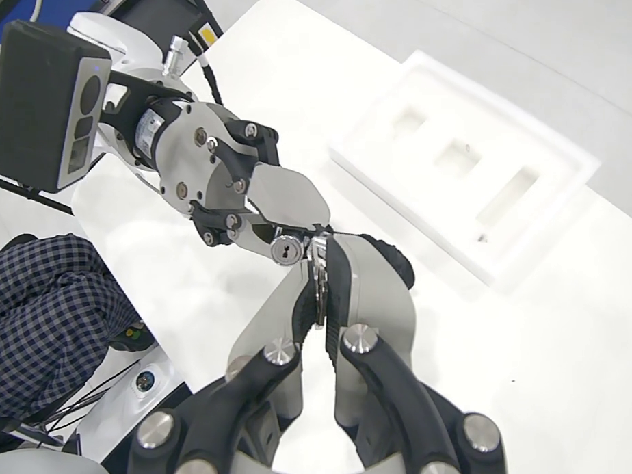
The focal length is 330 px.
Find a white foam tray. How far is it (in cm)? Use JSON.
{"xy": [471, 169], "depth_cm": 43.6}
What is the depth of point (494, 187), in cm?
42.3
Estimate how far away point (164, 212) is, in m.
0.57
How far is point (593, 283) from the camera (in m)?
0.40
